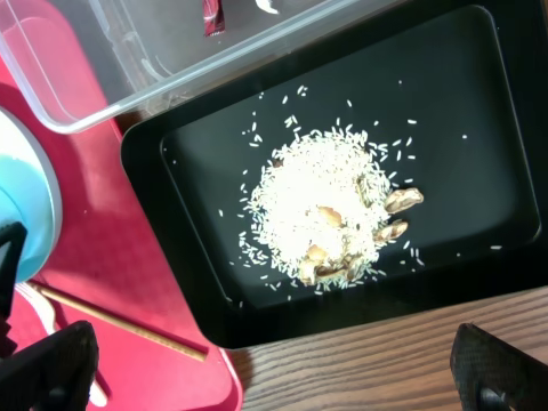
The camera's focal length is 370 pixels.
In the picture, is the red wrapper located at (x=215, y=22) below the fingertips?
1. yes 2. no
2
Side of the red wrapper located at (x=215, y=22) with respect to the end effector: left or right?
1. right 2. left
2
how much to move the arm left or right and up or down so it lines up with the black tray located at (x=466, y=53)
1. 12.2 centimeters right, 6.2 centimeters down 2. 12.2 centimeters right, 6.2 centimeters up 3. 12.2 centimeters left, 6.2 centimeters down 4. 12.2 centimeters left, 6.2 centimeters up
2
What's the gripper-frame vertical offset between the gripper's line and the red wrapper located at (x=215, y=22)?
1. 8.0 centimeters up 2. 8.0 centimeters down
1
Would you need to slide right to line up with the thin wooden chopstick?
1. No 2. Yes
1
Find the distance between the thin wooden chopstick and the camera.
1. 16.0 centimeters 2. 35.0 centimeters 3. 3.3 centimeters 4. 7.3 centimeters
2
